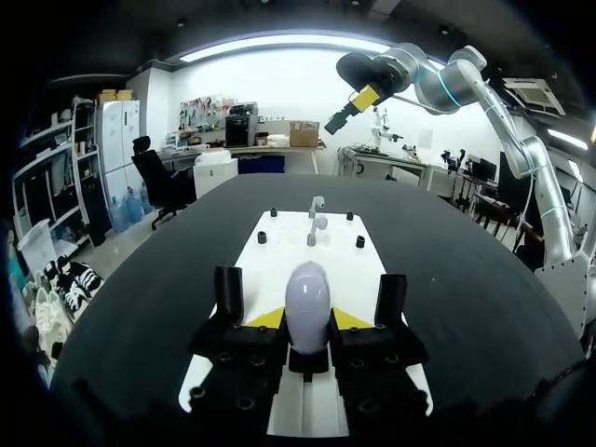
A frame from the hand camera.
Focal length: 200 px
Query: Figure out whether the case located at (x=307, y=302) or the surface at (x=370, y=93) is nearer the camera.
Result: case located at (x=307, y=302)
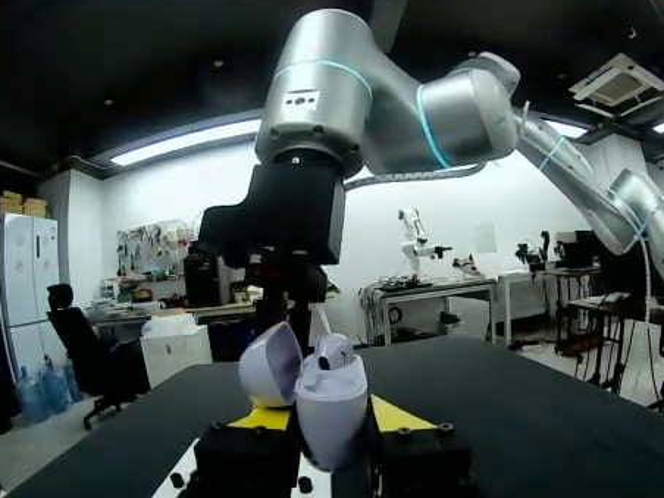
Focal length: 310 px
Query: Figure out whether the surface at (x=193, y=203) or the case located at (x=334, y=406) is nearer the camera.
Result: case located at (x=334, y=406)
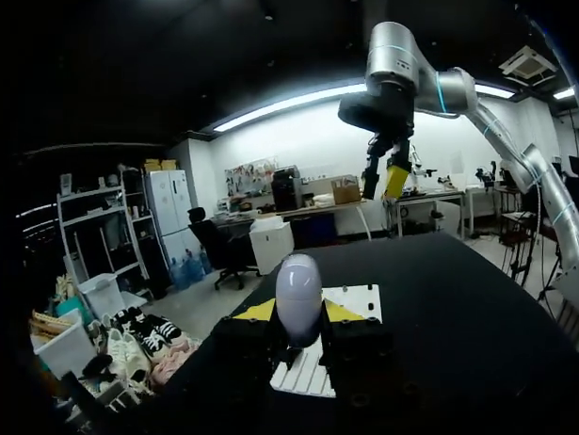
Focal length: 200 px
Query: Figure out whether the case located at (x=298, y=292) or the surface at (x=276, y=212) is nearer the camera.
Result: case located at (x=298, y=292)
